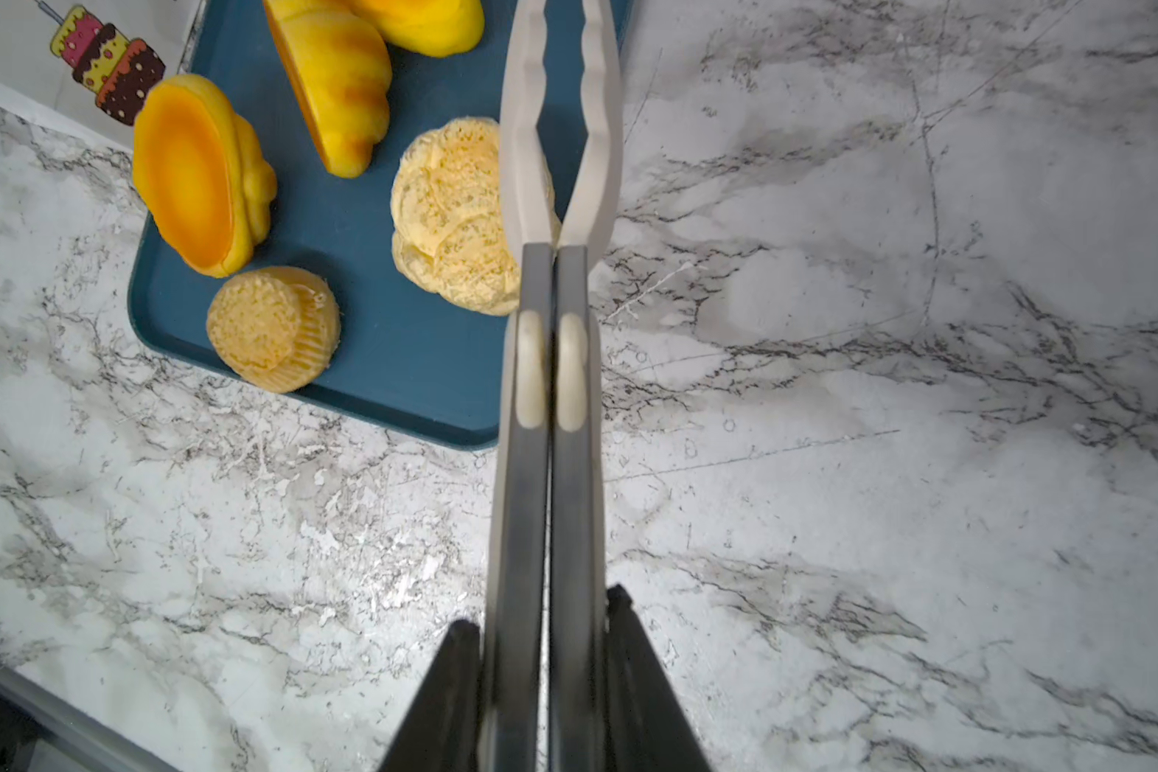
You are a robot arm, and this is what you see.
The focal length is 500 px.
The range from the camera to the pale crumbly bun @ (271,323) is 257 mm.
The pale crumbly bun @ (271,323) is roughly 66 mm across.
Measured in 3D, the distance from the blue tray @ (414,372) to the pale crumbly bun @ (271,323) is 76 mm.
